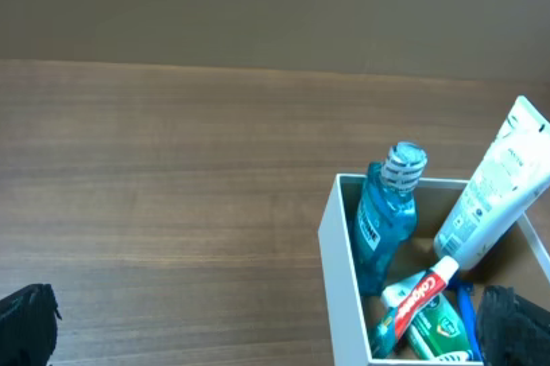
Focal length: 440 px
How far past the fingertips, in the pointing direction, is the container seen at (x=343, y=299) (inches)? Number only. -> 8.6
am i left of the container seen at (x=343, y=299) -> yes
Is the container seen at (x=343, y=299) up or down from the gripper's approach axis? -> down
